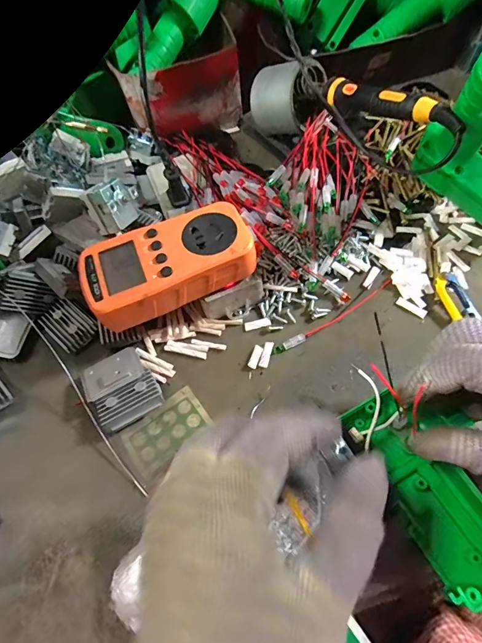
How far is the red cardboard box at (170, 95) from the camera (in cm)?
41.5
